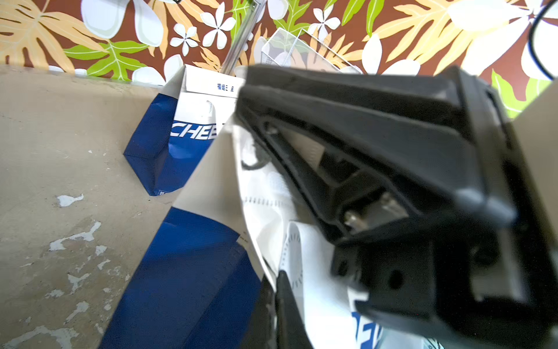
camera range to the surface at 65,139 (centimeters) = 38
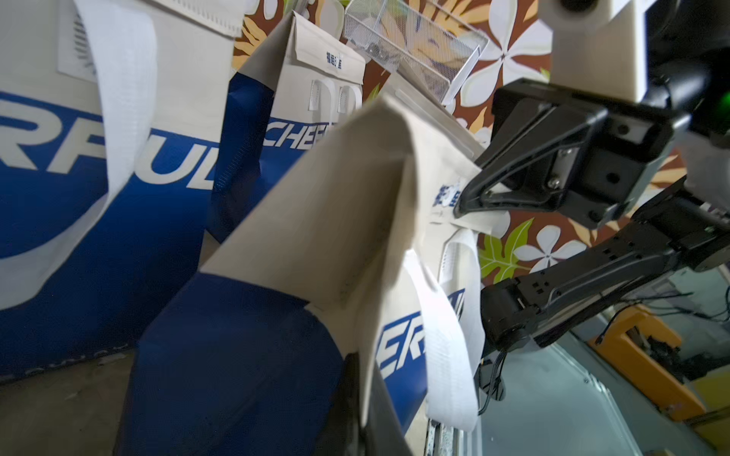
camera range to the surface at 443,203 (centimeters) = 15
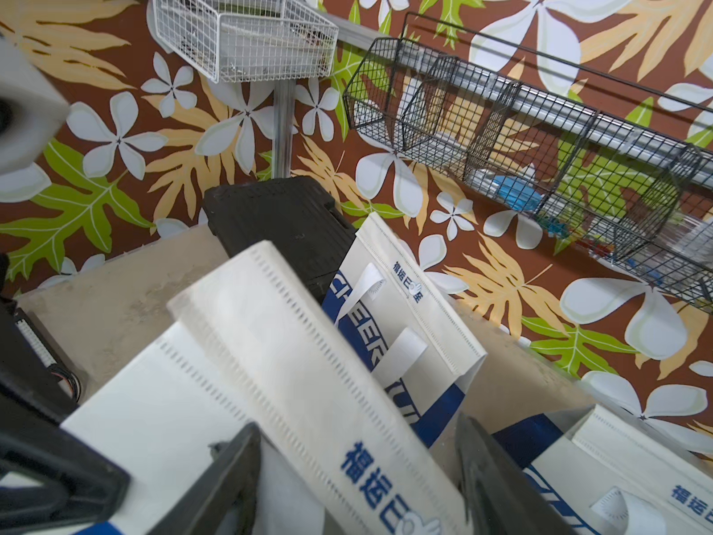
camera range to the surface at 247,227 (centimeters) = 59
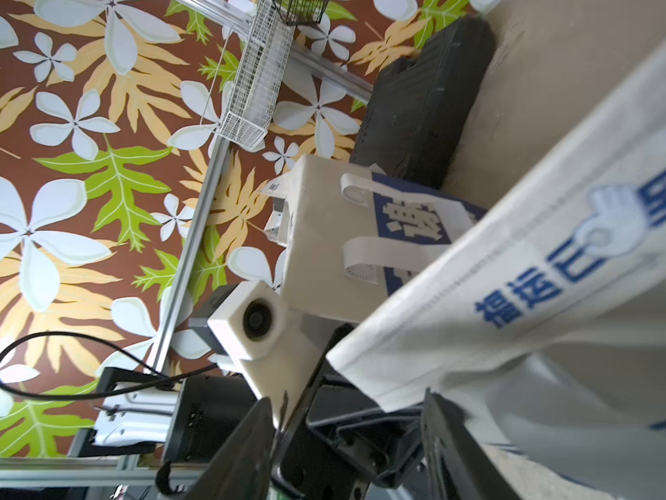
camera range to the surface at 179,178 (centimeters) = 71
